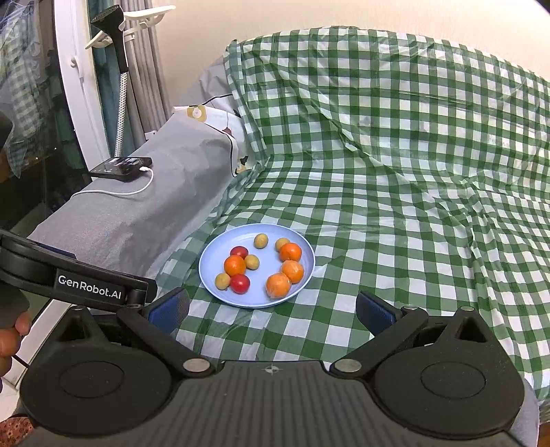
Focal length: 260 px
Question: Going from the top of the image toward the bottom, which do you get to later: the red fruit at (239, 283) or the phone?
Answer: the red fruit

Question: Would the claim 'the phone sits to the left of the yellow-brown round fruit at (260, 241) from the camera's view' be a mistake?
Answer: no

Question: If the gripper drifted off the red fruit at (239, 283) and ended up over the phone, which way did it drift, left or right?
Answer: left

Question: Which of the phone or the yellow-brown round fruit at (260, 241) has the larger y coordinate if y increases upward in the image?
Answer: the phone

